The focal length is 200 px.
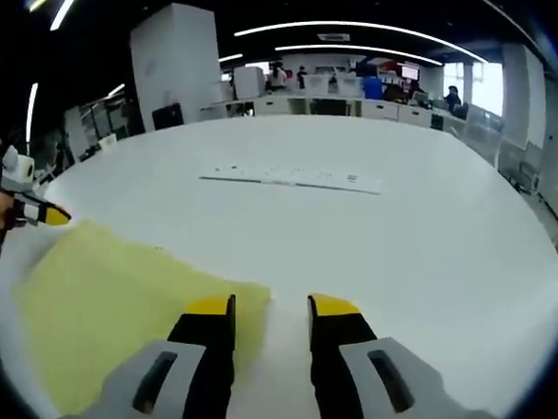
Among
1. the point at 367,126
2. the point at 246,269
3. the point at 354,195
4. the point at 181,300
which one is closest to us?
the point at 181,300

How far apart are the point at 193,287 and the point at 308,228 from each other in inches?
5.02

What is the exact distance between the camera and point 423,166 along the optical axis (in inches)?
12.54

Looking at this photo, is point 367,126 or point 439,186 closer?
point 439,186

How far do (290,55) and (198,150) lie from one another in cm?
618.4

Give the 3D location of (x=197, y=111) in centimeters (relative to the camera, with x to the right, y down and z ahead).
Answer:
(-110.7, -134.1, 237.4)

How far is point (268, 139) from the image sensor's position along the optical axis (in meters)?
0.490

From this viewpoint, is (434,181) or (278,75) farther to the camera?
(278,75)

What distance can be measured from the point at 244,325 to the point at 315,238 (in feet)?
0.352

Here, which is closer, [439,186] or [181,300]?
[181,300]

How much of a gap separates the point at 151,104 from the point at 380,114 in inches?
119.81

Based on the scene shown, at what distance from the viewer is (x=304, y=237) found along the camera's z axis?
7.81 inches

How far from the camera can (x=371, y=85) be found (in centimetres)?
164.9

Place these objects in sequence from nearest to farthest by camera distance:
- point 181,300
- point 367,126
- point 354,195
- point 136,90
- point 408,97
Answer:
1. point 181,300
2. point 354,195
3. point 367,126
4. point 408,97
5. point 136,90

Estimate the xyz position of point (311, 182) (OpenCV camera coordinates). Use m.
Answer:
(0.048, -0.039, 0.289)

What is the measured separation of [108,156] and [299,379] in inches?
44.83

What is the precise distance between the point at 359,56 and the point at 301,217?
6331mm

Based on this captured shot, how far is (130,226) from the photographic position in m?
0.235

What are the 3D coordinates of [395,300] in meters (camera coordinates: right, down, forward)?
(0.092, 0.071, 0.127)

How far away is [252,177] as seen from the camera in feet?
1.040

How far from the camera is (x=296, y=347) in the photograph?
11.1 centimetres

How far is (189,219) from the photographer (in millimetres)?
239

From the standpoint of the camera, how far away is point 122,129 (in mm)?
3642
